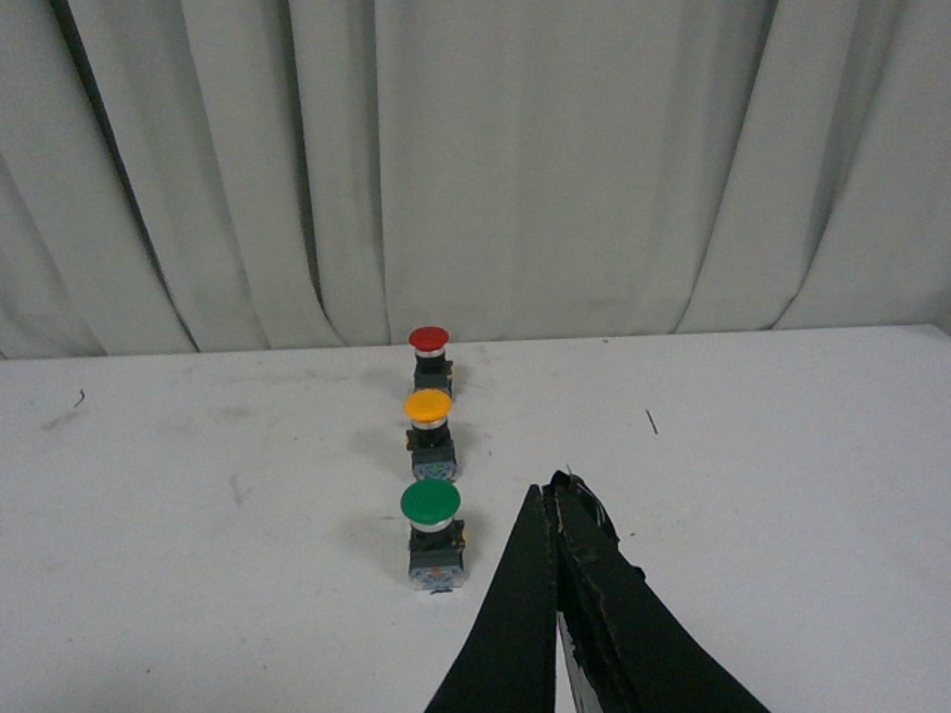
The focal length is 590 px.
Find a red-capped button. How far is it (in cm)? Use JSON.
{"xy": [427, 337], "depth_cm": 55.4}
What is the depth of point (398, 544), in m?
0.443
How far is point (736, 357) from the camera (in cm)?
64.9
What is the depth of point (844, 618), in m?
0.381
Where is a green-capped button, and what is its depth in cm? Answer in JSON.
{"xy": [431, 501], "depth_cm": 37.5}
